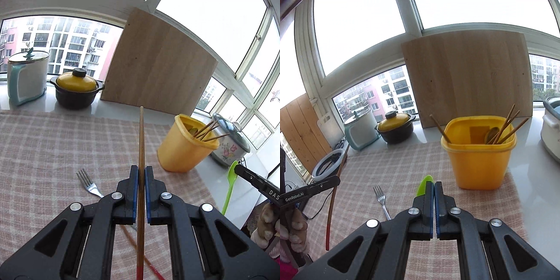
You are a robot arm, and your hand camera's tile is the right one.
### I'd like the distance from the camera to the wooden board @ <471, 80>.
0.479 m

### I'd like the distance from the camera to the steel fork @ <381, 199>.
0.340 m

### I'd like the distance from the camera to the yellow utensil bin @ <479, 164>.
0.222 m

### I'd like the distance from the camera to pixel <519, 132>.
0.406 m

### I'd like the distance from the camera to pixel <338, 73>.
0.602 m

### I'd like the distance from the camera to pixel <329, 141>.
0.751 m

